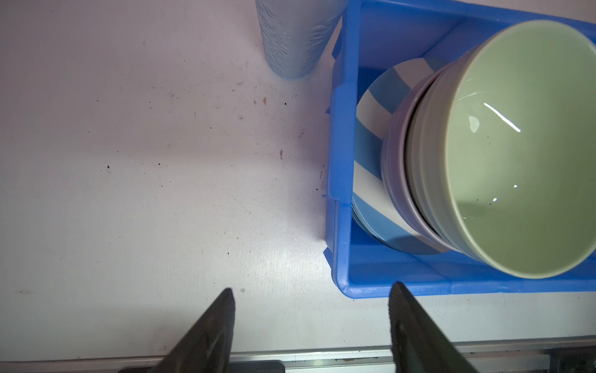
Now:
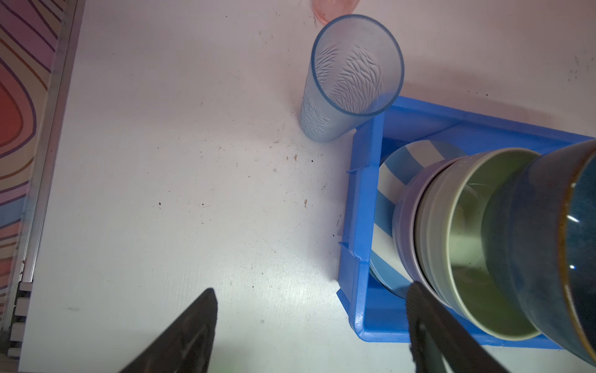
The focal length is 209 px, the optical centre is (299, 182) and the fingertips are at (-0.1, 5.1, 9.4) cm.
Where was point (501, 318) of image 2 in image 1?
[524, 256]
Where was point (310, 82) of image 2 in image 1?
out of view
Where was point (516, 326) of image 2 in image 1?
[542, 262]
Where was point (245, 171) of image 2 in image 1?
[205, 121]
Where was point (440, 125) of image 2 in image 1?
[435, 33]
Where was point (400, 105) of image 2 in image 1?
[381, 1]
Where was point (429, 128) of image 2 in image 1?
[422, 41]
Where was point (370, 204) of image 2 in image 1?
[347, 134]
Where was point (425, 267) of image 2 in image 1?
[422, 207]
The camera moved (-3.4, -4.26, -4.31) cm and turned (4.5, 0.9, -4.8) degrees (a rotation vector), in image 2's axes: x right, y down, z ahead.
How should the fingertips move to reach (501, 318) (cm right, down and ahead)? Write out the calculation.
Match in image 1: (524, 256)
Lens distortion: small, but non-square pixels can throw off triangulation
Depth ~ 18.4 cm
Right of the camera ~ 17.8 cm
Down from the camera ~ 11.2 cm
From the fingertips = (right, down, depth) - fingertips = (17.8, 11.2, 18.4) - (-0.1, 5.1, 9.4) = (17.9, 6.1, 9.0) cm
Between the fingers? no
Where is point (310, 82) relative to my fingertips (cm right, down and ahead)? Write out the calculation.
Match in image 1: out of view, so can't triangulate
Depth ~ 18.3 cm
Right of the camera ~ 1.0 cm
Down from the camera ~ -8.2 cm
From the fingertips = (right, down, depth) - fingertips = (1.0, -8.2, 18.3) - (-0.1, 5.1, 9.4) = (1.1, -13.3, 8.9) cm
Between the fingers? no
